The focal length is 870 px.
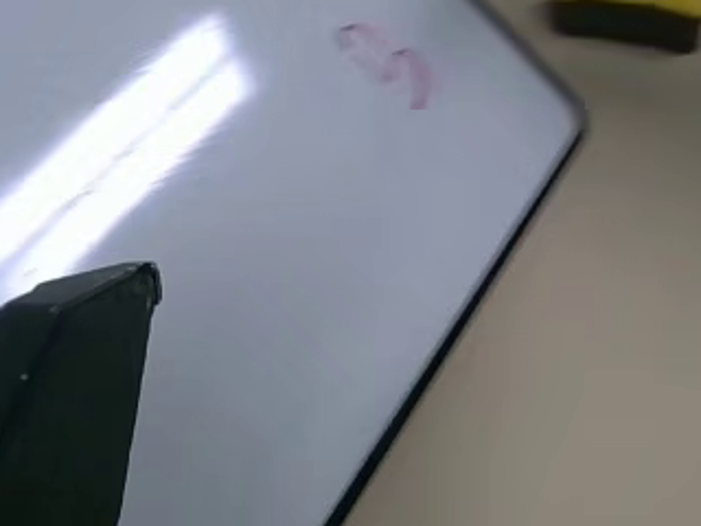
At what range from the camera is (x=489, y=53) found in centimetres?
29.6

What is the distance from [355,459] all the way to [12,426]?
0.168 m

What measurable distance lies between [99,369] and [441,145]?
20.3cm

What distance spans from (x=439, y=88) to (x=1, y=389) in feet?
0.757

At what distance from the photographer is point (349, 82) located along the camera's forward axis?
266 millimetres

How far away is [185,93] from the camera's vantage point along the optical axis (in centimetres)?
23.9

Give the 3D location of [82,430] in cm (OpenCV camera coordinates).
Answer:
(-2.4, 1.5, 7.8)

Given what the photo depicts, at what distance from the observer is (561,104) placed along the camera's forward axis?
307mm

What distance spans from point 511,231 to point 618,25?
0.445 feet

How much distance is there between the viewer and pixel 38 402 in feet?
0.226

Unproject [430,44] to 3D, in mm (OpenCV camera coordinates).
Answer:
(27, -73, 285)

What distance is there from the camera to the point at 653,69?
0.352 m

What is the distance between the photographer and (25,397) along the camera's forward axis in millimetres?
68

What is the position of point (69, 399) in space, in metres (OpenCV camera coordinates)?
(-0.024, 0.012, 0.075)

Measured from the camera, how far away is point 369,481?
0.743 feet

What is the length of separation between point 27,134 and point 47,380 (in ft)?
0.534

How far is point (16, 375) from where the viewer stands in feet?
0.225
